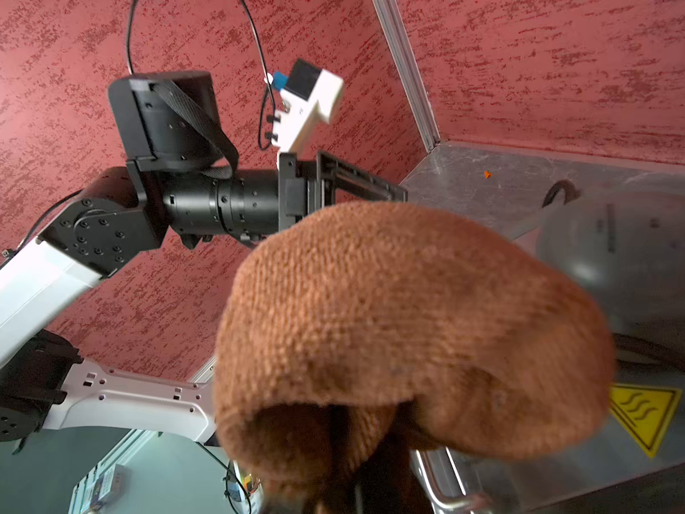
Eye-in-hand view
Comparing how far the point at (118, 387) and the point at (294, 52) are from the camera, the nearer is the point at (118, 387).
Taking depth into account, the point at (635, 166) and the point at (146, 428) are 835 mm apart.
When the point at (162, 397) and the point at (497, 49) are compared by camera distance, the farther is the point at (497, 49).
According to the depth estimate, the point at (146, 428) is 370 mm from the camera.
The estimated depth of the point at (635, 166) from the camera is 504 mm.
